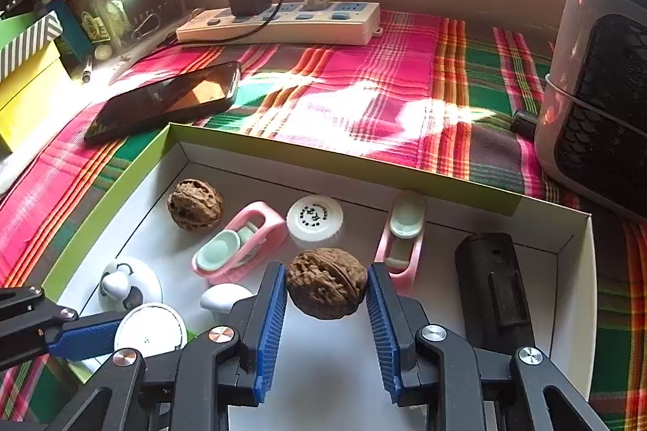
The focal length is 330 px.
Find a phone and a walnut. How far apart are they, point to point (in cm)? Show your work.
Phone: at (206, 91), depth ≈ 25.8 cm
Walnut: at (326, 280), depth ≈ 10.6 cm
Difference across the image ≈ 15.2 cm
Depth difference = 25.8 - 10.6 = 15.2 cm
Distance = sqrt(difference across the image^2 + depth difference^2) = sqrt(15.2^2 + 15.2^2) = 21.5 cm
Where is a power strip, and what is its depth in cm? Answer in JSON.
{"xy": [347, 22], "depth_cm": 29.2}
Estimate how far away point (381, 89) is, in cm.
24.6
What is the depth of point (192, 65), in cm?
33.3
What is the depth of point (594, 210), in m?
0.149
